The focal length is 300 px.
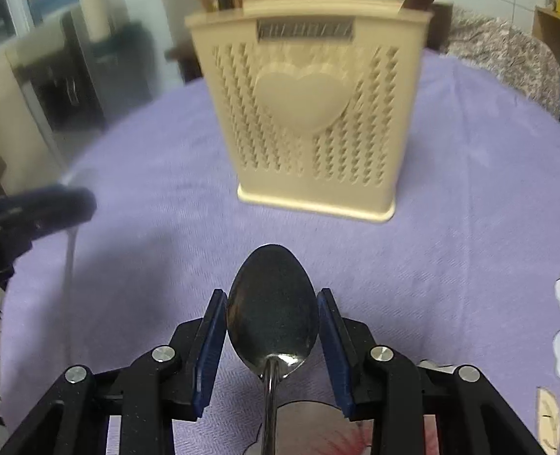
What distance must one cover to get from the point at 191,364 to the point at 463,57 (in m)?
0.811

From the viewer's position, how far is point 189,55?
0.762 metres

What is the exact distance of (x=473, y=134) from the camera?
29.1cm

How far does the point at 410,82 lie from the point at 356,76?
0.098 ft

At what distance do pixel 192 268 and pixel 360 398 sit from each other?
172 millimetres

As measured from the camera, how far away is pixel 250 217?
0.242 m

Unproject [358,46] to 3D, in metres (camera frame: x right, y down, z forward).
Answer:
(0.041, -0.093, 0.131)

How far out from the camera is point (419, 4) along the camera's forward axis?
10.6 centimetres

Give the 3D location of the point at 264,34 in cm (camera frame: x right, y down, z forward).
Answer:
(-0.8, -10.5, 13.9)

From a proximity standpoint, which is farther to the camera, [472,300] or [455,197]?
[455,197]

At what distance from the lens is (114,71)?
2.434 feet

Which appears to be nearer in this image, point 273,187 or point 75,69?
point 273,187

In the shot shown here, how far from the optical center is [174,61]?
854 millimetres

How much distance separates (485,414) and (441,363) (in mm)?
114

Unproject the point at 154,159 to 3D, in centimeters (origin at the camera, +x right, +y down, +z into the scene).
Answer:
(-14.3, -7.7, 31.6)

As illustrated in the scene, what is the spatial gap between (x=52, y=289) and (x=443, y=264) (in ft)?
1.059

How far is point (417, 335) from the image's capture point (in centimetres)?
16.4

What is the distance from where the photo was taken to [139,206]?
0.874 feet

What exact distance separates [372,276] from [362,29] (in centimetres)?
15.2

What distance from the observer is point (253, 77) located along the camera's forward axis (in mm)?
164

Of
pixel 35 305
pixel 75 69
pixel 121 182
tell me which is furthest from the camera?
pixel 75 69

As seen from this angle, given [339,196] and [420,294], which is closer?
[420,294]

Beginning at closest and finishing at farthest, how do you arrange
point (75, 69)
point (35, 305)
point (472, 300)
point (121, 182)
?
point (472, 300) < point (35, 305) < point (121, 182) < point (75, 69)
